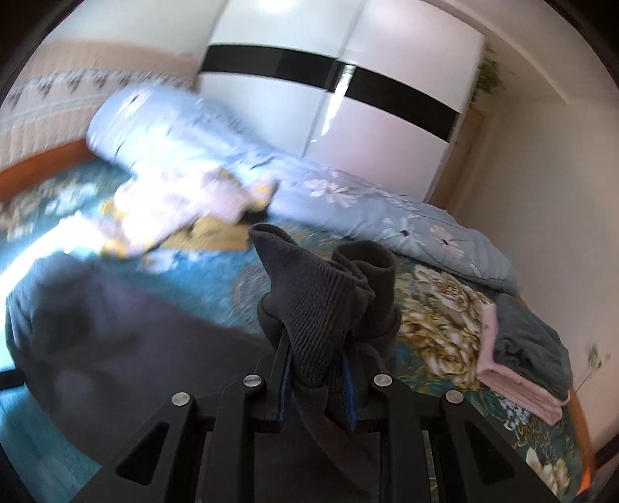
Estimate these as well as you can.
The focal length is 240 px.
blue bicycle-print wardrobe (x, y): blue bicycle-print wardrobe not visible
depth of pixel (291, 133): 1.445 m
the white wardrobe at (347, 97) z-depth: 1.287 m
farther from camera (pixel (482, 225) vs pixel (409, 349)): pixel (482, 225)
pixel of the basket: not in this picture
